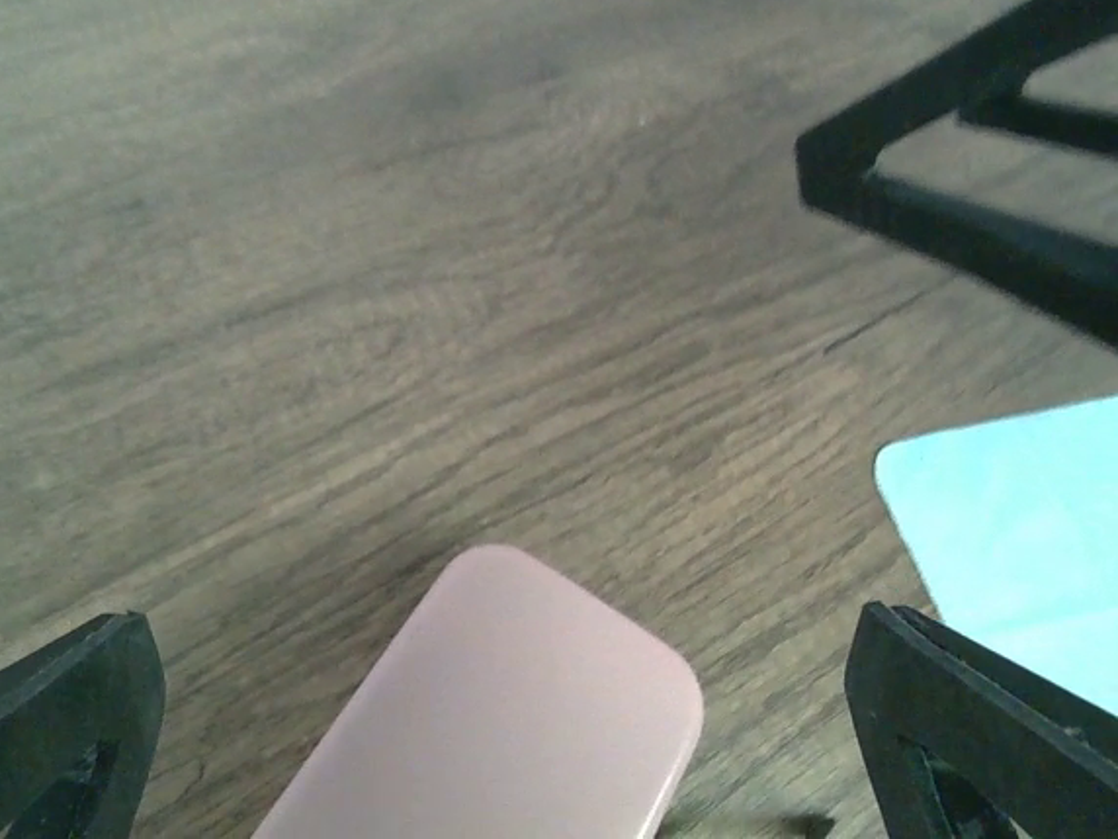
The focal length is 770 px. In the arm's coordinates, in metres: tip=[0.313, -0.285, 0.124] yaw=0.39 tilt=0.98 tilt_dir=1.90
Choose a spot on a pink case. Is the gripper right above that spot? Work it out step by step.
Pink case: pixel (520, 712)
Where the gripper would land: (475, 733)
Error right in the picture ≈ 0.010 m
Error up in the picture ≈ 0.004 m
Picture right, in the arm's axes = (cos(yaw), sin(yaw)) = (cos(0.39), sin(0.39)) = (0.925, 0.380)
Picture up, in the arm's axes = (-sin(yaw), cos(yaw)) = (-0.380, 0.925)
Move = error right × picture right + error up × picture up = 0.010 × (0.925, 0.380) + 0.004 × (-0.380, 0.925) = (0.008, 0.007) m
Target = tip + move = (0.313, -0.285) + (0.008, 0.007) = (0.321, -0.278) m
Distance to move = √(0.008² + 0.007²) = 0.011 m
Lined up (within 0.02 m)? 0.011 < 0.02, so yes
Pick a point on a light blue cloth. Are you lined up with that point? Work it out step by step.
Light blue cloth: pixel (1003, 507)
Where the gripper would land: (475, 733)
Error right in the picture ≈ 0.163 m
Error up in the picture ≈ 0.066 m
Picture right, in the arm's axes = (cos(yaw), sin(yaw)) = (cos(0.39), sin(0.39)) = (0.925, 0.380)
Picture up, in the arm's axes = (-sin(yaw), cos(yaw)) = (-0.380, 0.925)
Move = error right × picture right + error up × picture up = 0.163 × (0.925, 0.380) + 0.066 × (-0.380, 0.925) = (0.126, 0.123) m
Target = tip + move = (0.313, -0.285) + (0.126, 0.123) = (0.439, -0.162) m
Distance to move = √(0.126² + 0.123²) = 0.176 m
Lined up (within 0.02 m)? 0.176 ≥ 0.02, so no
